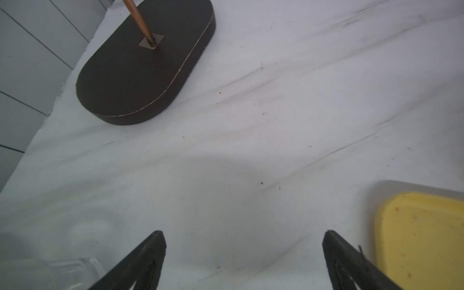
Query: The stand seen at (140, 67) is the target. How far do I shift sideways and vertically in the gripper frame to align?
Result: left 11.6 cm, up 7.9 cm
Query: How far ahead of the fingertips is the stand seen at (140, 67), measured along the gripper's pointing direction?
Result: around 14.5 cm
